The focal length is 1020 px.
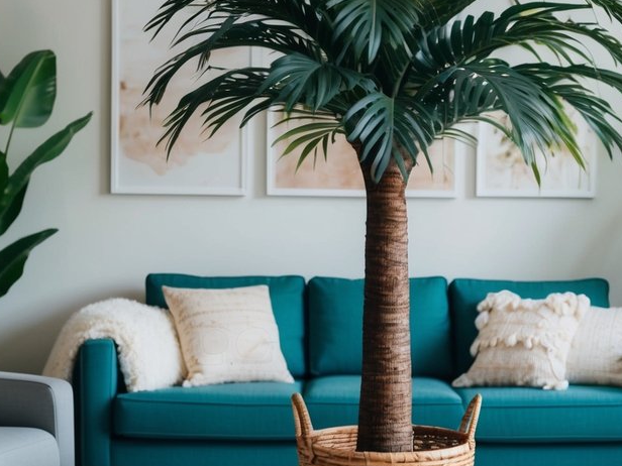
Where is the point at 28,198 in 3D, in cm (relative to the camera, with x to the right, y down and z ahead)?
(-118, -15, 438)

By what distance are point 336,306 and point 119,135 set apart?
1.17 m

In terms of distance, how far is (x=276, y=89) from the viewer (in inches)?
111

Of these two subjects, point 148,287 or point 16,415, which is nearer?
point 16,415

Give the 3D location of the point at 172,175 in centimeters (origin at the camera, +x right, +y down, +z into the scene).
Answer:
(-58, -24, 435)

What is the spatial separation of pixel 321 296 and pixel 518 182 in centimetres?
99

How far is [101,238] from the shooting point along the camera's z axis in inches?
173

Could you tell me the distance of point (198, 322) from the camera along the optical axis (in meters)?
3.83

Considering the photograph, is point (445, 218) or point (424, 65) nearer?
point (424, 65)

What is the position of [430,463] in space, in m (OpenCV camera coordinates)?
(0.31, 0.61, 2.66)

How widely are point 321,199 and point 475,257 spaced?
0.70m

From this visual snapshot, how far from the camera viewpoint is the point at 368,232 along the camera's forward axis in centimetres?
280

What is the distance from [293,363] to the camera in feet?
13.3

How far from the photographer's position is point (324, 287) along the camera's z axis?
4.11m

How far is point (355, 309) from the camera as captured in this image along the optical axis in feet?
13.2

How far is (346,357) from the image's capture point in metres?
4.01

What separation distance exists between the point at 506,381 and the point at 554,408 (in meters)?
0.26

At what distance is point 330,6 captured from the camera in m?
2.41

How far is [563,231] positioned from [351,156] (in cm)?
97

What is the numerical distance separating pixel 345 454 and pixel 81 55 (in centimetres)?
240

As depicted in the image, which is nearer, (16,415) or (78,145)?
(16,415)
